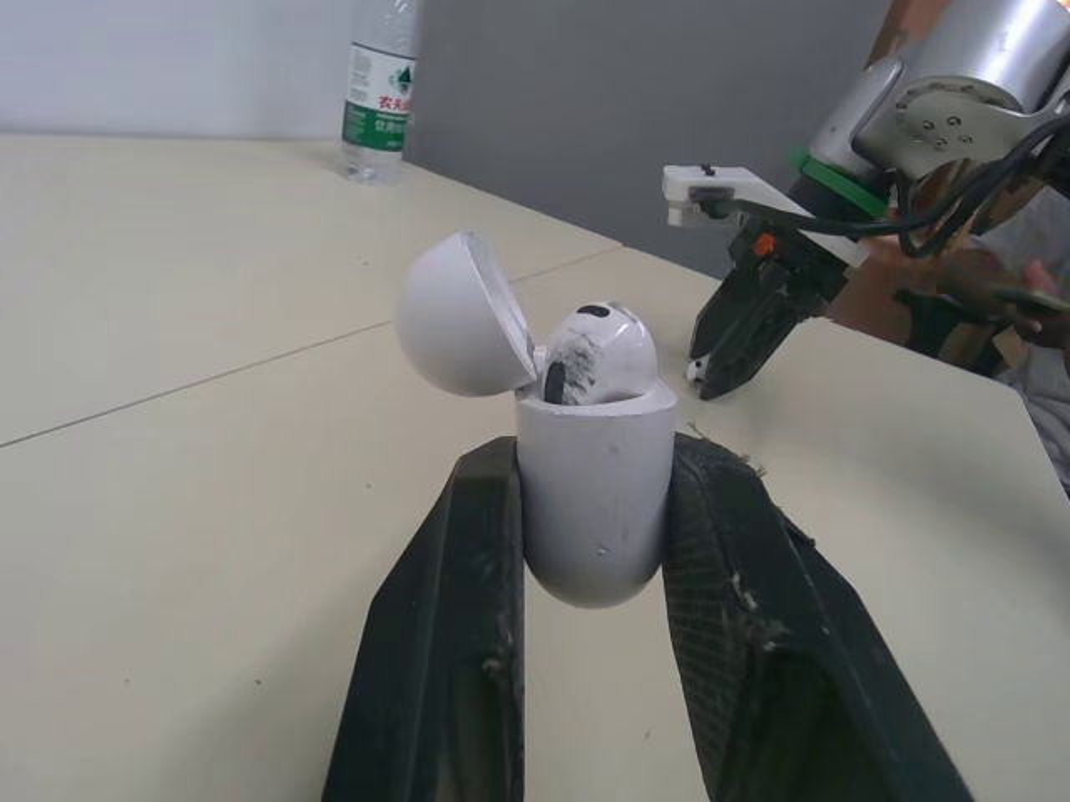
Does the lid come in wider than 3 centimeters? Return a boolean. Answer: false
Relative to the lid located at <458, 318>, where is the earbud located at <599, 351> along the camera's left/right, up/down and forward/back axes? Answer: right: 1.7 centimeters, down: 0.4 centimeters, forward: 0.1 centimeters
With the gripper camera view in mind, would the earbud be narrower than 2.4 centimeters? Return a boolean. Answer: true
